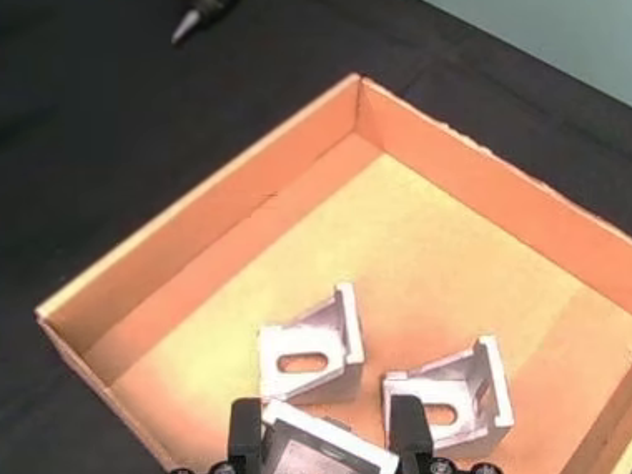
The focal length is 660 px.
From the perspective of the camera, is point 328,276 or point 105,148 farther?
point 105,148

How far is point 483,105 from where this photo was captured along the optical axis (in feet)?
1.300

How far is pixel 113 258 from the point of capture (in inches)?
10.76

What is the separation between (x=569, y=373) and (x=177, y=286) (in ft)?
0.593

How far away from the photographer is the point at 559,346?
304 mm

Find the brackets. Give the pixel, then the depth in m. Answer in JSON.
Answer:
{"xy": [313, 351], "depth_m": 0.288}

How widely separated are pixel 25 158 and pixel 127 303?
121 millimetres

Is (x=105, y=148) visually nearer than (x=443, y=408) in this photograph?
No

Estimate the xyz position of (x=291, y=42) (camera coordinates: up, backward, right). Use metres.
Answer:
(0.128, -0.422, -0.016)

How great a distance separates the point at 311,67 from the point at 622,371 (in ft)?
0.793

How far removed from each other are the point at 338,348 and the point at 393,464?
0.437 feet

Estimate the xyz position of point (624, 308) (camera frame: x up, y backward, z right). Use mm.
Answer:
(-33, -318, 144)

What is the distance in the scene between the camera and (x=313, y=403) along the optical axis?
0.278 meters

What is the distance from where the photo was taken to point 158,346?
0.292 m

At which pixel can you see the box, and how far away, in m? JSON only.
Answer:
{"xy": [197, 258], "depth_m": 0.320}

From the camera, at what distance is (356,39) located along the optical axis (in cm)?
42.7

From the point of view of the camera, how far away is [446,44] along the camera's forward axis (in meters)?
0.427

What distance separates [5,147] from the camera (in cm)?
35.7

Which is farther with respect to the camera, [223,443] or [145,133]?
[145,133]
